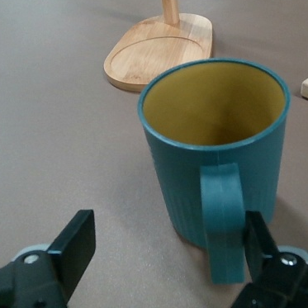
Query: Which is more close to camera, the cup seen at (213, 134) or the handle seen at (224, 222)? Use a full sentence.
Result: The cup seen at (213, 134) and the handle seen at (224, 222) differ in depth, and the closer of them is the handle.
Query: How much is the width of the handle seen at (224, 222) (cm)? Use a full sentence.
Result: The handle seen at (224, 222) is roughly 1.8 cm across.
